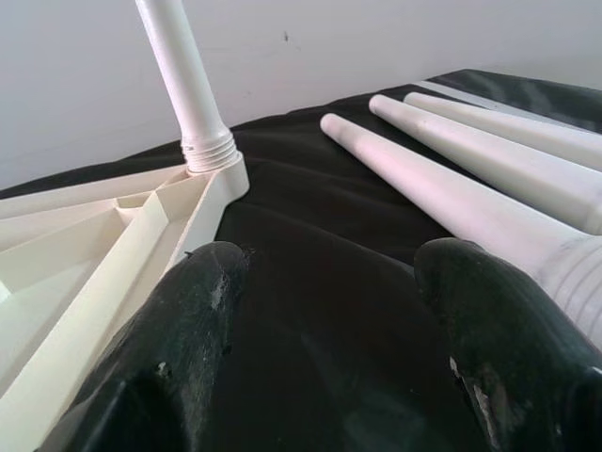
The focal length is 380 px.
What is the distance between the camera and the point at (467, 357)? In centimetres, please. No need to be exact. 7 centimetres.
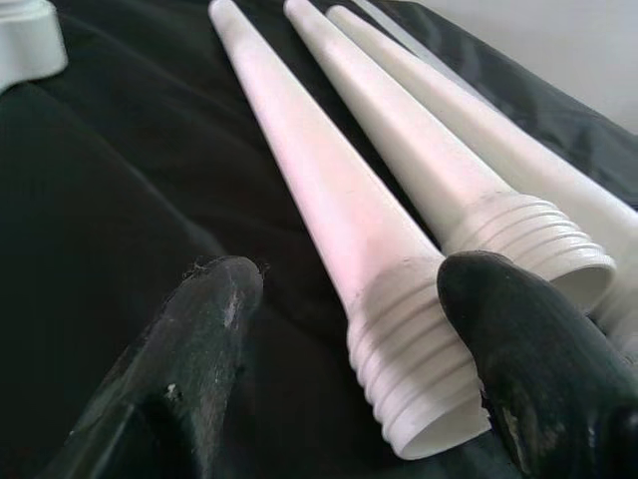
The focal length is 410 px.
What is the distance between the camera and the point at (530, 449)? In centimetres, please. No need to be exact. 6 centimetres.
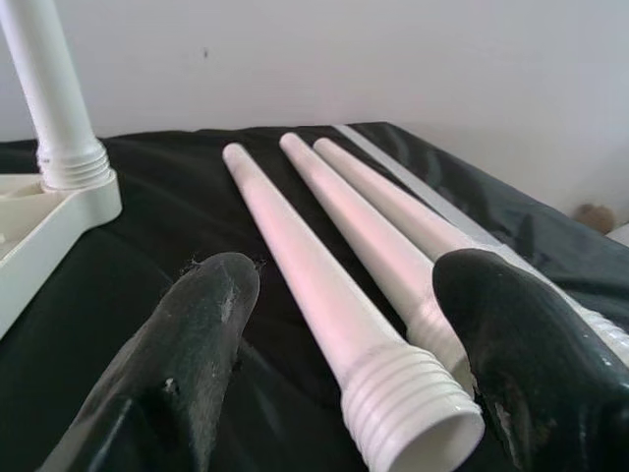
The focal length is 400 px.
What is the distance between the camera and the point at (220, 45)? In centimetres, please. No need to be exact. 52 centimetres.
